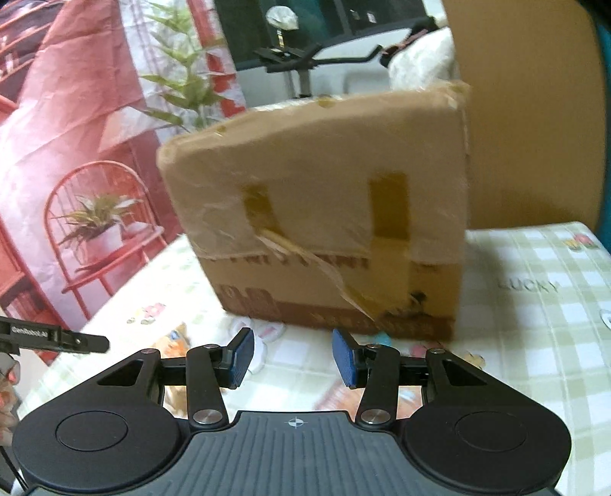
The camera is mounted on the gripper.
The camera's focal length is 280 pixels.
How far apart, point to point, are the cardboard box at pixel 317,202 and pixel 482,324? [metres]

0.221

Range to the cardboard box at pixel 317,202? [metres]

0.226

Is it more than 0.11 m from the camera to pixel 245,225? Write 1 for yes and 0 for no.

1

Distance of pixel 201,317 relative to pixel 158,301? [metres]

0.123

Estimate the distance that separates pixel 245,225 and pixel 221,178. [metres]

0.051

Roughly how much farther back than pixel 326,164 is pixel 482,324? [metres]

0.056

Now determine: pixel 221,178 or pixel 158,301, which is farther from the camera?

pixel 158,301

i need the depth for pixel 201,317
[metres]

0.391

